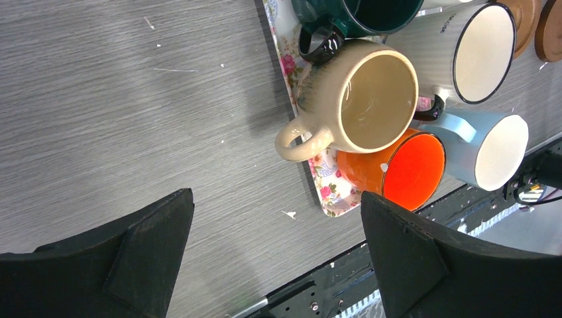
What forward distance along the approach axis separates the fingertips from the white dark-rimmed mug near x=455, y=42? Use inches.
6.0 in along the approach axis.
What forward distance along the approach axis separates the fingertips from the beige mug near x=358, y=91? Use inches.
6.3 in along the approach axis.
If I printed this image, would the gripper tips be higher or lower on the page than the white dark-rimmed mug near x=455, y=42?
In the image, the gripper tips appear lower than the white dark-rimmed mug near x=455, y=42.
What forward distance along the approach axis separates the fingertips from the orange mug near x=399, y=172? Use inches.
3.5 in along the approach axis.
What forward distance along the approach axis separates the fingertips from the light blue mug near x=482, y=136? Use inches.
4.5 in along the approach axis.
